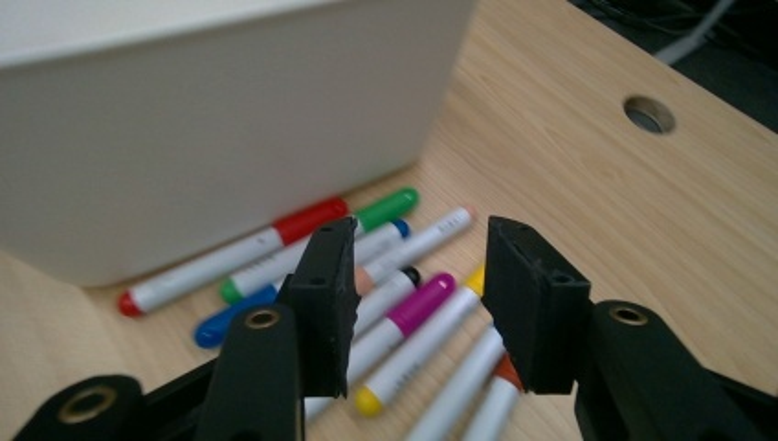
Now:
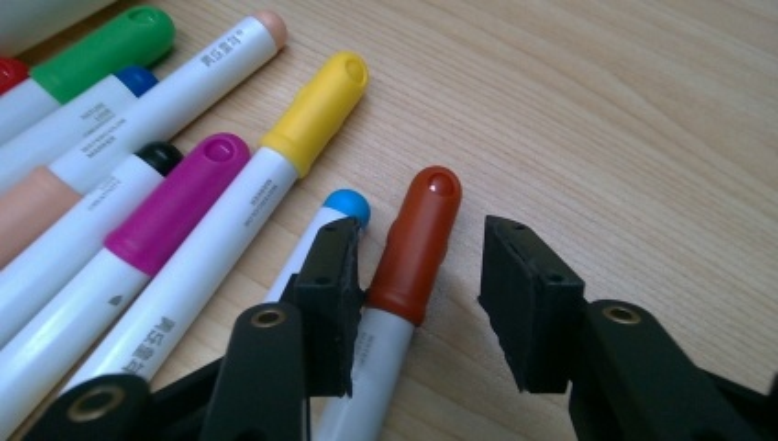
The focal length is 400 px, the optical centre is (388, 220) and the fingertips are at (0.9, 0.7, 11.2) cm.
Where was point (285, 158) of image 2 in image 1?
[476, 295]
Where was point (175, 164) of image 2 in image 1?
[418, 281]
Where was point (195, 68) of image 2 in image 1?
[434, 232]
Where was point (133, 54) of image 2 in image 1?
[399, 211]
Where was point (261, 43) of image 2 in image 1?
[466, 223]
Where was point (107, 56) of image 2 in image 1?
[389, 211]
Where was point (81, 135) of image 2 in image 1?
[376, 253]
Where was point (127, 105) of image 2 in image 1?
[399, 244]
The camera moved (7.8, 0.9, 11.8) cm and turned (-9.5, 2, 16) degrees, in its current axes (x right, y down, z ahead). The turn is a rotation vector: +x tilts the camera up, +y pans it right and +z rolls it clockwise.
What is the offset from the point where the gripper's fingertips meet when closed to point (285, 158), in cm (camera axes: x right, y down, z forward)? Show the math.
Same point in image 1: (476, 295)
Lens distortion: small
Corrected for the turn = (476, 295) rotated by (9.5, -2, -16) degrees = (468, 204)
Parallax in x = 468 − 285 = 183 px
Pixels from centre = 468 − 388 = 80 px
Depth = (focal length × move right − pixels from centre × move ahead) / parallax = (400 × 7.8 − 80 × 11.8) / 183 = (3120 − 944) / 183 = 2176 / 183 = 11.9 cm
Right of the camera = (x − centre x) × depth / focal length = (285 − 388) × 11.9 / 400 = -3.1 cm
Down from the camera = (y − centre y) × depth / focal length = (158 − 220) × 11.9 / 400 = -1.8 cm
Offset = (right, down, depth) − fingertips = (-3.1, -1.8, 11.9) − (0.9, 0.7, 11.2) = (-4.0, -2.5, 0.7) cm
Between the fingers? no
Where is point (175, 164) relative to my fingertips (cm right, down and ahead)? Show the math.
Same point in image 1: (418, 281)
Lens distortion: small
Corrected for the turn = (418, 281) rotated by (9.5, -2, -16) degrees = (410, 206)
Parallax in x = 410 − 175 = 235 px
Pixels from centre = 410 − 388 = 22 px
Depth = (focal length × move right − pixels from centre × move ahead) / parallax = (400 × 7.8 − 22 × 11.8) / 235 = (3120 − 259.6) / 235 = 2860.4 / 235 = 12.2 cm
Right of the camera = (x − centre x) × depth / focal length = (175 − 388) × 12.2 / 400 = -6.5 cm
Down from the camera = (y − centre y) × depth / focal length = (164 − 220) × 12.2 / 400 = -1.7 cm
Offset = (right, down, depth) − fingertips = (-6.5, -1.7, 12.2) − (0.9, 0.7, 11.2) = (-7.4, -2.4, 1.0) cm
Between the fingers? no
